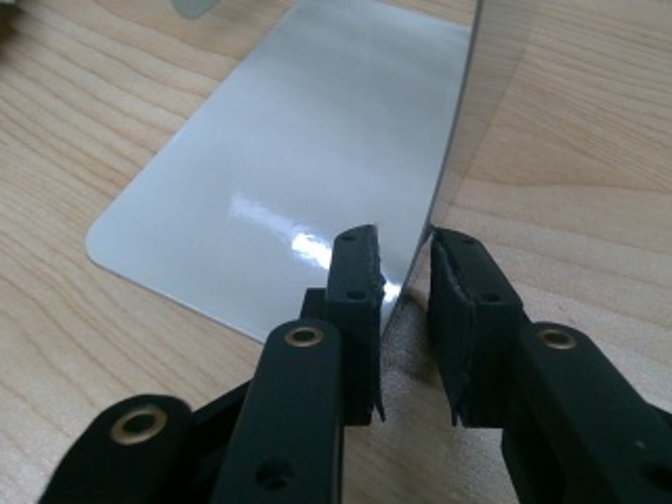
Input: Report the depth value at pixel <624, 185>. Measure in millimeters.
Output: 128
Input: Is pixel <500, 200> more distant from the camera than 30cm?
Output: no
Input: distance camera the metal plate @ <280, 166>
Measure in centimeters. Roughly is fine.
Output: 14
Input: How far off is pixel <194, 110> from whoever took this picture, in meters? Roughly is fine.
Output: 0.15
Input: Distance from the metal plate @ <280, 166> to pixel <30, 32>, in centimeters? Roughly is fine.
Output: 12
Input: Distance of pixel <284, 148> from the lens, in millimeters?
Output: 141
